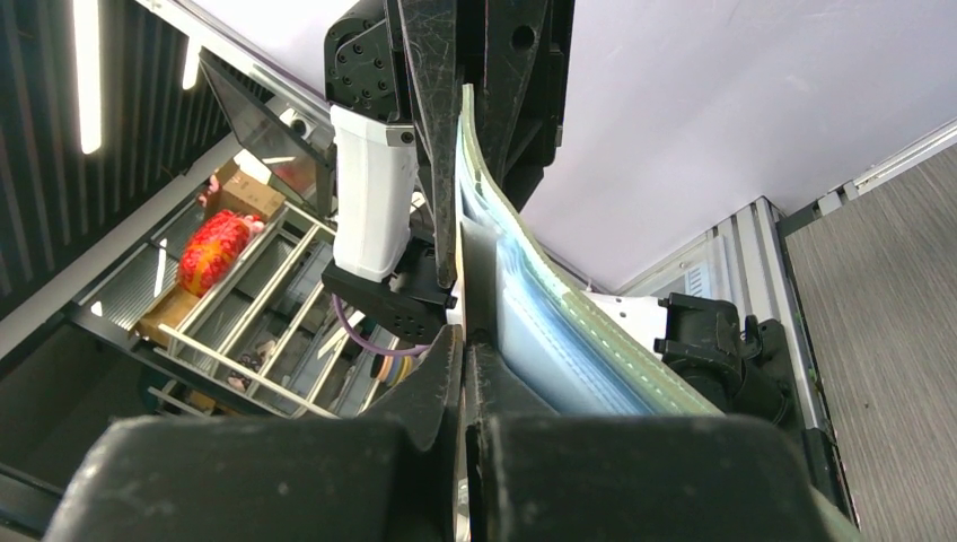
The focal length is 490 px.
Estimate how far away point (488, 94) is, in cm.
15.9
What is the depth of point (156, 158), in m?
3.74
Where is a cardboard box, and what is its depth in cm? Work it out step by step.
Location: (174, 304)
Edges: (149, 339), (182, 289)
Apparent span = sqrt((182 - 149)**2 + (339 - 289)**2) = 60 px
True span ~ 40.5 cm
Depth = focal length * true span / apparent span = 490 * 40.5 / 60 = 330.8 cm
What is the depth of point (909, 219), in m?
0.46
